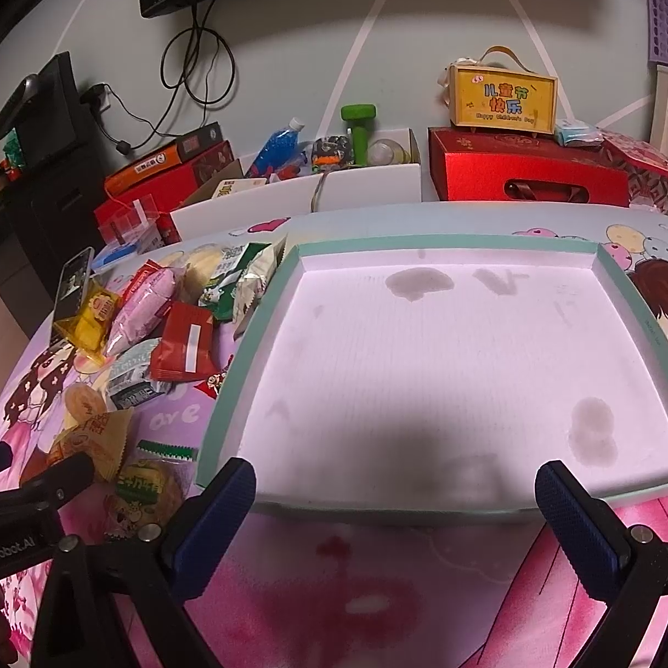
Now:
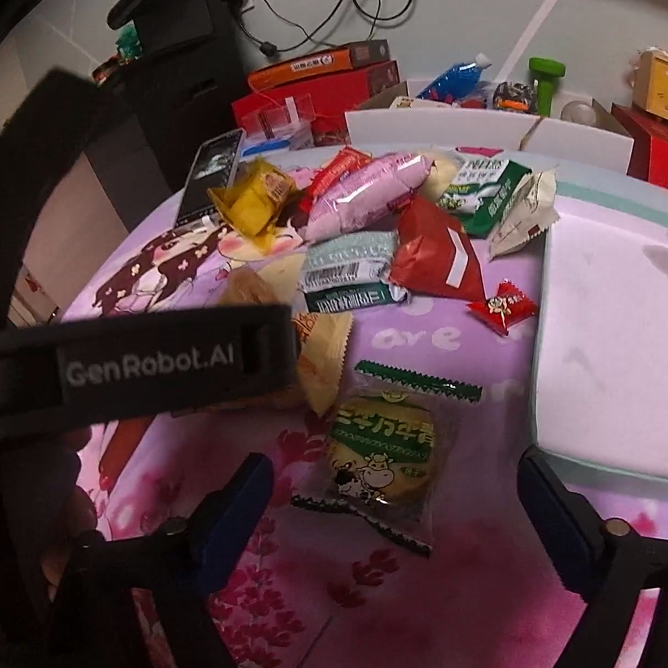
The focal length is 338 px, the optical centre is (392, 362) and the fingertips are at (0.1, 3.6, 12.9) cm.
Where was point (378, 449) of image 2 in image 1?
[134, 498]
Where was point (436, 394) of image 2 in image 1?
[176, 458]
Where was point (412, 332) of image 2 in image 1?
[171, 413]
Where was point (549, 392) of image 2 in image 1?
[248, 445]
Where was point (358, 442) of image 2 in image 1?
[126, 494]
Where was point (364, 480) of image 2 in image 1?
[129, 518]
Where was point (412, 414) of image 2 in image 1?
[150, 473]
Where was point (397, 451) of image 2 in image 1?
[142, 498]
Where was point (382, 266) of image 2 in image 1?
[146, 368]
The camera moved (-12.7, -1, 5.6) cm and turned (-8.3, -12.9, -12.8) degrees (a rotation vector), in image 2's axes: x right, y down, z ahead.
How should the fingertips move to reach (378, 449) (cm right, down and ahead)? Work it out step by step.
Match in image 1: (134, 498)
Lens distortion: too large to triangulate
Estimated depth ≈ 13.6 cm
Right of the camera = (x − centre x) × depth ÷ focal length = (378 − 392) × 13.6 ÷ 338 = -0.6 cm
Down from the camera = (y − centre y) × depth ÷ focal length = (449 − 362) × 13.6 ÷ 338 = 3.5 cm
Offset = (right, down, depth) − fingertips = (-0.6, 3.5, 13.6) − (0.1, 3.6, 12.9) = (-0.7, -0.1, 0.7) cm
Between the fingers? maybe
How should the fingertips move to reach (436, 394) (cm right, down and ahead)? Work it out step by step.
Match in image 1: (176, 458)
Lens distortion: too large to triangulate
Estimated depth ≈ 15.6 cm
Right of the camera = (x − centre x) × depth ÷ focal length = (436 − 392) × 15.6 ÷ 338 = 2.0 cm
Down from the camera = (y − centre y) × depth ÷ focal length = (394 − 362) × 15.6 ÷ 338 = 1.5 cm
Offset = (right, down, depth) − fingertips = (2.0, 1.5, 15.6) − (0.1, 3.6, 12.9) = (1.9, -2.1, 2.7) cm
Between the fingers? no
